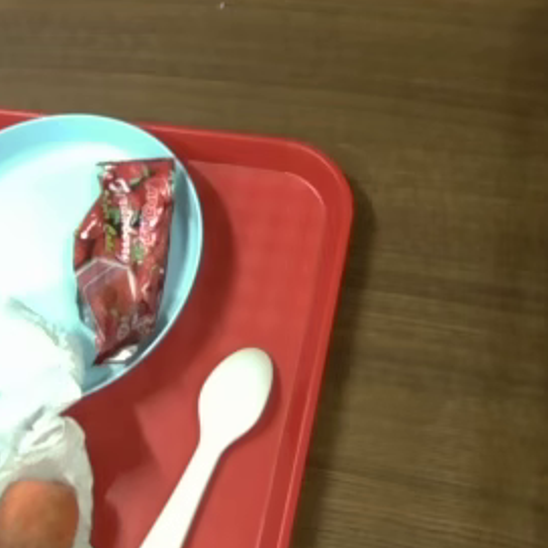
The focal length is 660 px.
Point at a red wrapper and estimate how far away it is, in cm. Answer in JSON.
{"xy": [120, 239], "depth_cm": 36.1}
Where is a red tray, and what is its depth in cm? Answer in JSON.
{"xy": [274, 191], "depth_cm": 38.3}
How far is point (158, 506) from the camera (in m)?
0.32
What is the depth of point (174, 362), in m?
0.35
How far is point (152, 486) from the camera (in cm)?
32.5
